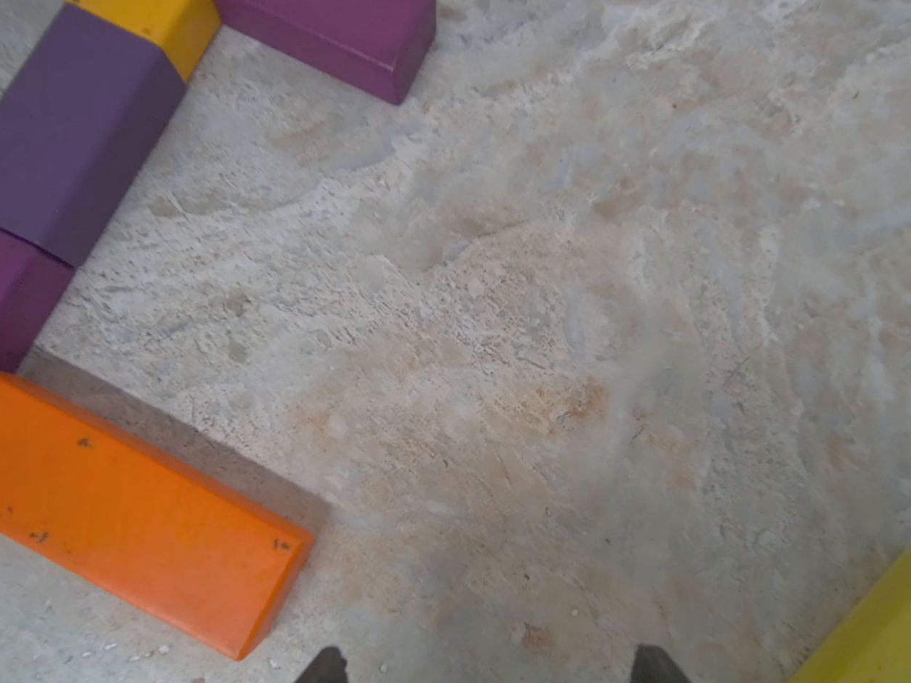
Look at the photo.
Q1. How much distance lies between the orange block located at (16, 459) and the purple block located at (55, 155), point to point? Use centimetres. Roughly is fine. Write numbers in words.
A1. Eight centimetres

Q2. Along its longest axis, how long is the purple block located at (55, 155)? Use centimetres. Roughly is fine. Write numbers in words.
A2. Six centimetres

